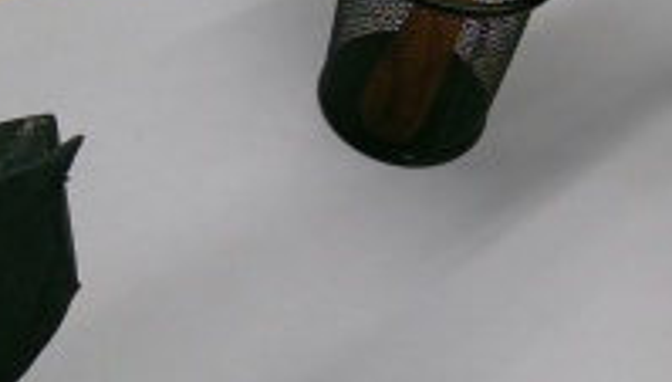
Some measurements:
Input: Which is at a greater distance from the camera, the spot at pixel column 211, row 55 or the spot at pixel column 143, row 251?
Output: The spot at pixel column 211, row 55 is the farther one.
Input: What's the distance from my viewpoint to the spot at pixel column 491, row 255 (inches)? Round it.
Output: 12 inches.
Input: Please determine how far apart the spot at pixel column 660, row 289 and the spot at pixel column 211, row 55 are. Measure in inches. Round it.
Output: Straight line: 9 inches.
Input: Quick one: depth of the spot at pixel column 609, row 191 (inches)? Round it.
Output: 13 inches, roughly.
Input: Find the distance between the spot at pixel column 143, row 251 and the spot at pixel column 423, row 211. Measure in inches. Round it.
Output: About 5 inches.
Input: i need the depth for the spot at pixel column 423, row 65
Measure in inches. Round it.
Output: Depth: 11 inches.
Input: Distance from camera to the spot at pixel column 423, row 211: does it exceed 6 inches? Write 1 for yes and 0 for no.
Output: 1
